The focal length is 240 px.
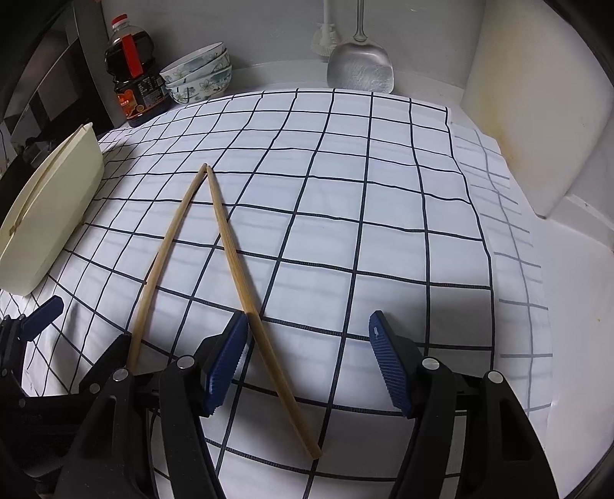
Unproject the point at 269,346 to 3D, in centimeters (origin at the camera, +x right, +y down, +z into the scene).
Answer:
(-2.1, 4.4, 11.7)

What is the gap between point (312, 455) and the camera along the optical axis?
86mm

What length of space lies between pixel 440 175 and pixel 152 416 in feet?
0.93

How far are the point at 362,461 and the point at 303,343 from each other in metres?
0.07

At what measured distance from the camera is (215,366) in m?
0.07

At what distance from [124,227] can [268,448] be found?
21.4cm

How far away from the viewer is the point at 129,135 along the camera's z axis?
282 mm

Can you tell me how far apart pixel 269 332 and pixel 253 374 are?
2.5 cm

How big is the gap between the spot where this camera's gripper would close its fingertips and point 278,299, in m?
0.02

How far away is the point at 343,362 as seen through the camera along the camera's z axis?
0.367 ft

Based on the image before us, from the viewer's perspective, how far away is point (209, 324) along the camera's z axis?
0.12 meters

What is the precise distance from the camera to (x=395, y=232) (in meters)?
0.15

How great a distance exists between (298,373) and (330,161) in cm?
16.5

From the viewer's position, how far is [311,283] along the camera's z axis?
13.6cm

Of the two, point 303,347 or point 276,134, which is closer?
point 303,347

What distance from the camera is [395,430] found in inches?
3.54

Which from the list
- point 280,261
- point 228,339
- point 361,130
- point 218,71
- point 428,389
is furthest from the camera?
point 218,71

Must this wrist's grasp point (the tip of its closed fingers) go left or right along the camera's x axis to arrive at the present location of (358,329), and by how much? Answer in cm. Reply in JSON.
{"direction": "right", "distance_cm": 2.5}

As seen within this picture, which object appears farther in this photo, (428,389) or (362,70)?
(362,70)

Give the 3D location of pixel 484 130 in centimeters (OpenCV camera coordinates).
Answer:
(25.8, -19.4, 23.3)

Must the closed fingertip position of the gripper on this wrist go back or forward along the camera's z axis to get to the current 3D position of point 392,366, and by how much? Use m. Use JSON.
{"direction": "back", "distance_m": 0.048}

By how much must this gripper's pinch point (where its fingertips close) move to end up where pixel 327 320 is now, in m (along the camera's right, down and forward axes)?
(0.009, -0.005, -0.005)

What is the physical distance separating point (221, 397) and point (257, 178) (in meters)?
0.16

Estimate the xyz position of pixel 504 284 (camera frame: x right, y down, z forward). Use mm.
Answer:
(139, 16, 124)

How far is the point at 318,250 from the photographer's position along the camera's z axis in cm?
14.7

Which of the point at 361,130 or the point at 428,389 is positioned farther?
the point at 361,130

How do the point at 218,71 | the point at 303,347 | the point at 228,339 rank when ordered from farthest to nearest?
the point at 218,71 → the point at 303,347 → the point at 228,339
